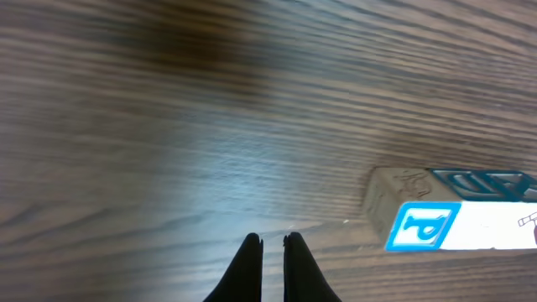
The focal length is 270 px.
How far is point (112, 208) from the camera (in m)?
0.14
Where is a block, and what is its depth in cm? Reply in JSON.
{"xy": [437, 209], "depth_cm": 12.2}
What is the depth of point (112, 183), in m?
0.13
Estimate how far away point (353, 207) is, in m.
0.16
